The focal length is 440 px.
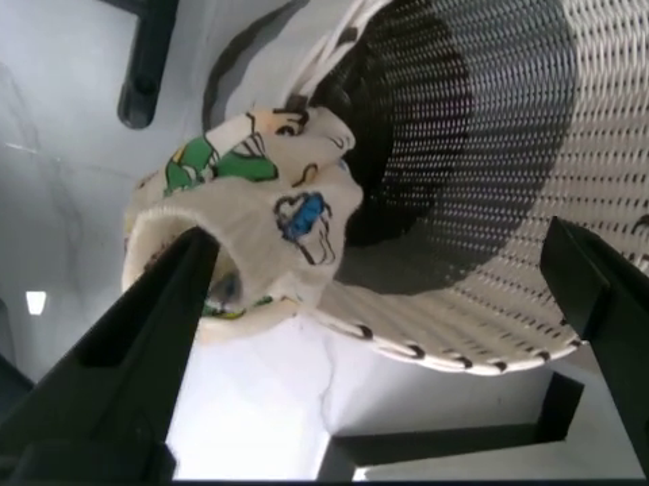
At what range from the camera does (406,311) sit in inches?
13.41

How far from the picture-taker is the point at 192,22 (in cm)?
57.1

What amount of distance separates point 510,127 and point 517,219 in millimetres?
155

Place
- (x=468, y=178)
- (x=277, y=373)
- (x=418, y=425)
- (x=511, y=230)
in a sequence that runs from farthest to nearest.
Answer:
1. (x=418, y=425)
2. (x=277, y=373)
3. (x=468, y=178)
4. (x=511, y=230)

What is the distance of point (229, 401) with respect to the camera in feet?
2.375

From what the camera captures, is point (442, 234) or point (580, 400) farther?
point (580, 400)

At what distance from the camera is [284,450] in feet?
2.664

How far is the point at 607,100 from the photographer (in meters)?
0.484

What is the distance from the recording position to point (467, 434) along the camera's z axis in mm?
1058

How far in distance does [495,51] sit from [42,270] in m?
0.634

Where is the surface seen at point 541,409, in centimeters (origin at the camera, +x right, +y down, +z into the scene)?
(64.4, 49.6, 125.8)

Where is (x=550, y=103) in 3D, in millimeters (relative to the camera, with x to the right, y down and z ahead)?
(285, -176, 534)

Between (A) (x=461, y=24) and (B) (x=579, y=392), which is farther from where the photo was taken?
(B) (x=579, y=392)

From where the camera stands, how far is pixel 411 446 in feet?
3.015

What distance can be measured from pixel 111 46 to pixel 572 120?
0.557 m

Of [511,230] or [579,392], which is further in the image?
[579,392]

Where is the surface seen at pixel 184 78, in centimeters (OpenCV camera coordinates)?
(-18.1, -21.4, 57.9)

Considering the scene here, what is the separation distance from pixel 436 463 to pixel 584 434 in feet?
1.755

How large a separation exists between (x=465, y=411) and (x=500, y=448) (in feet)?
0.408

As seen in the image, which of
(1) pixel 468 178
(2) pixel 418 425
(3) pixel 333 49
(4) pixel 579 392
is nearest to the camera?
(3) pixel 333 49

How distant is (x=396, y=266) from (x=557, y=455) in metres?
0.930

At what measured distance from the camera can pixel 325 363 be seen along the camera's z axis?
0.805 meters

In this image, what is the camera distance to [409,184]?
2.239 ft
